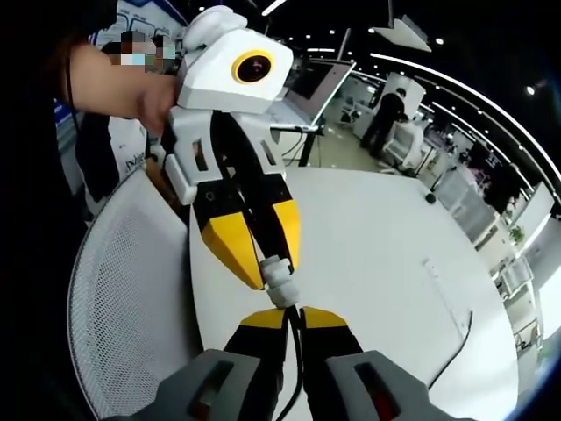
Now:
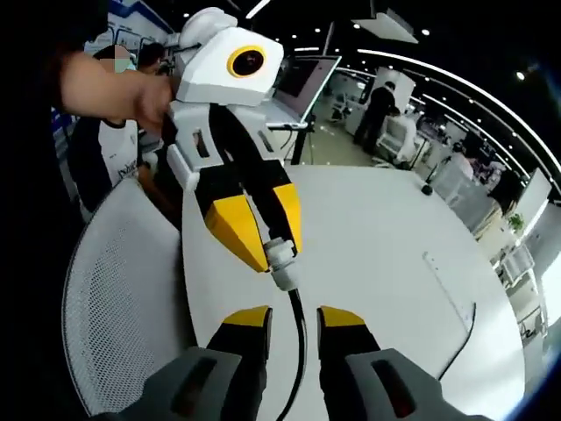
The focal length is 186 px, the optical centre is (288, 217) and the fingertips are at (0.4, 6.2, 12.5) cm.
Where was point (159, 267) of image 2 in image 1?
[167, 262]
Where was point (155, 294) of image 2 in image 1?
[162, 289]
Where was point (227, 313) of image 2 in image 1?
[243, 316]
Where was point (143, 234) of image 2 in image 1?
[151, 228]
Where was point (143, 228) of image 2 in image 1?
[152, 222]
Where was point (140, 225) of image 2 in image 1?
[149, 219]
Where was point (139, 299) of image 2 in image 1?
[147, 294]
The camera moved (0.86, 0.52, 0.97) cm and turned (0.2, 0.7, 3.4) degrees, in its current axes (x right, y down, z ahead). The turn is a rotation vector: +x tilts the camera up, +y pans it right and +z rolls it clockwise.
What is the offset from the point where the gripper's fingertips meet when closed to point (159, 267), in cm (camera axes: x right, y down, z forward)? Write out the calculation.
Same point in image 1: (167, 262)
Lens distortion: too large to triangulate
Estimated depth ≈ 24.9 cm
Right of the camera ≈ -21.4 cm
Down from the camera ≈ 8.2 cm
From the fingertips = (right, down, depth) − fingertips = (-21.4, 8.2, 24.9) − (0.4, 6.2, 12.5) = (-21.8, 2.0, 12.4) cm
Between the fingers? no
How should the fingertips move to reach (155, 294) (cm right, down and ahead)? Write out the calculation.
Same point in image 1: (162, 289)
Lens distortion: too large to triangulate
Estimated depth ≈ 21.4 cm
Right of the camera ≈ -20.3 cm
Down from the camera ≈ 11.7 cm
From the fingertips = (right, down, depth) − fingertips = (-20.3, 11.7, 21.4) − (0.4, 6.2, 12.5) = (-20.7, 5.5, 8.9) cm
Between the fingers? no
